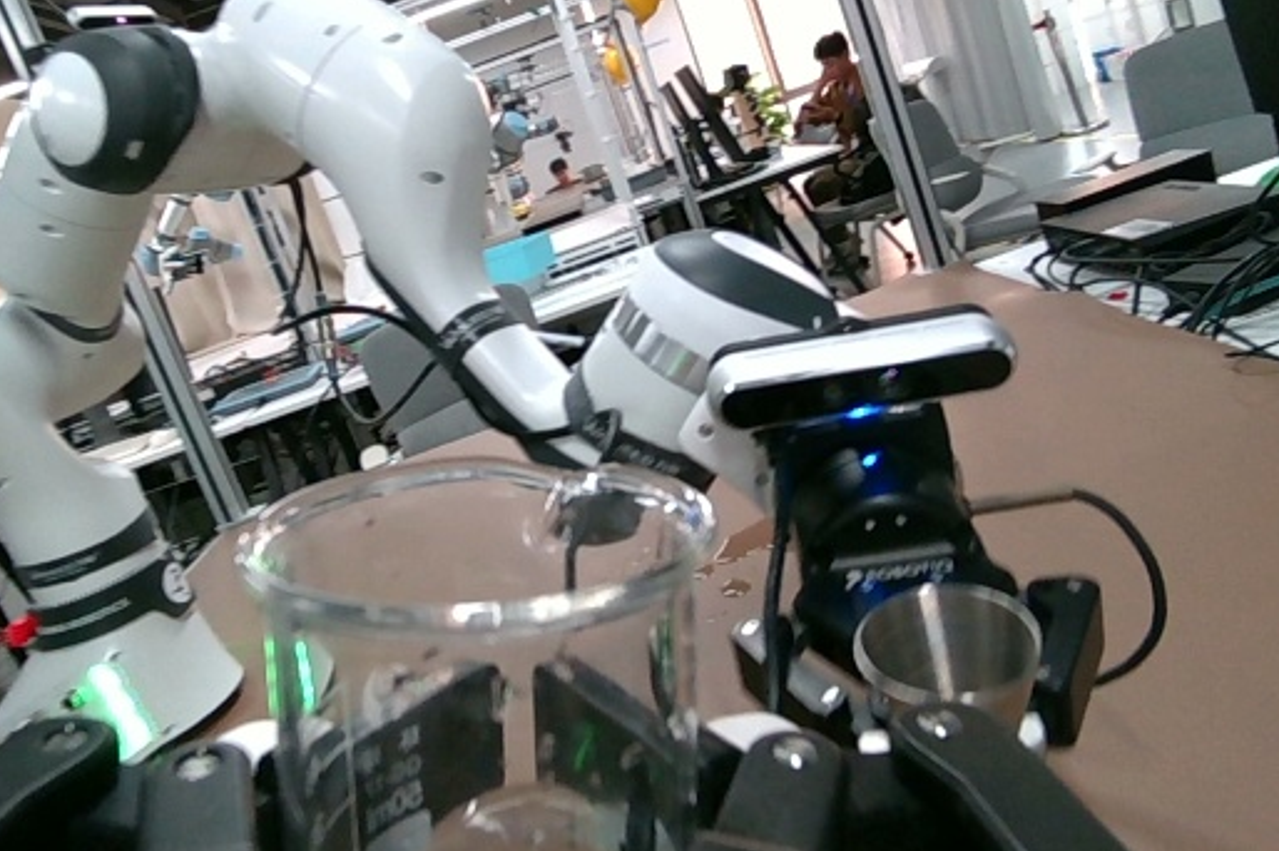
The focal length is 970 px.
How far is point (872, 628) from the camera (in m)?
0.306
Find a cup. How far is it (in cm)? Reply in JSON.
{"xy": [481, 620], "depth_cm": 9.3}
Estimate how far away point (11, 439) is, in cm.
73.0
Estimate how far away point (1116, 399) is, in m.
0.827
